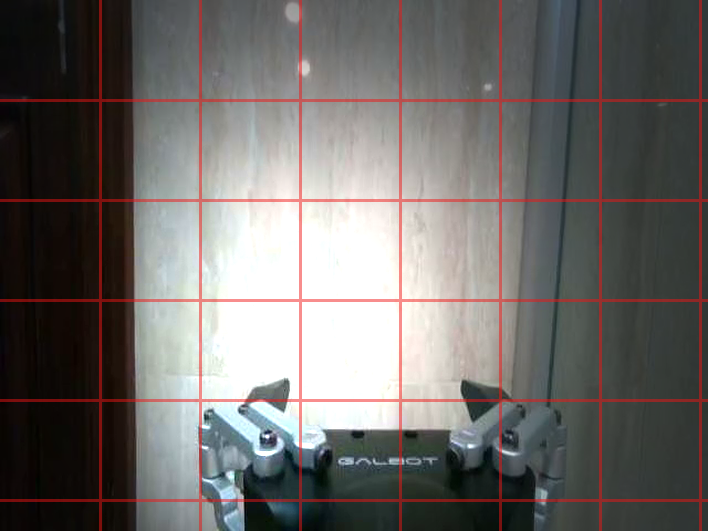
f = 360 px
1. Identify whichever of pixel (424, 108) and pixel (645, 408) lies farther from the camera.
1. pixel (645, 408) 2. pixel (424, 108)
1
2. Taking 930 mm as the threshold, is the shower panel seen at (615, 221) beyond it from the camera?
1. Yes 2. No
2
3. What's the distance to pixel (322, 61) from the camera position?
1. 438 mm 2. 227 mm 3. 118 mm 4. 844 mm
1
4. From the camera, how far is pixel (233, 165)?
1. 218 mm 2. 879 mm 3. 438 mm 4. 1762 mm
3
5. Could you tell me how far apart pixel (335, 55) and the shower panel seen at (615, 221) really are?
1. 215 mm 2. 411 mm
2
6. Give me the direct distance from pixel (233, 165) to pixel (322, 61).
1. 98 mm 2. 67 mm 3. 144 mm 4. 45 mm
3
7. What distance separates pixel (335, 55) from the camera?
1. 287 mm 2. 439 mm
2
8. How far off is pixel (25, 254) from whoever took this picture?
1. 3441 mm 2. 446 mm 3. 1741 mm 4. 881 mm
2
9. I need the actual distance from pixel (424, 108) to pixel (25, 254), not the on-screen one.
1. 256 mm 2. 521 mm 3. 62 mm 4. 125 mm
2
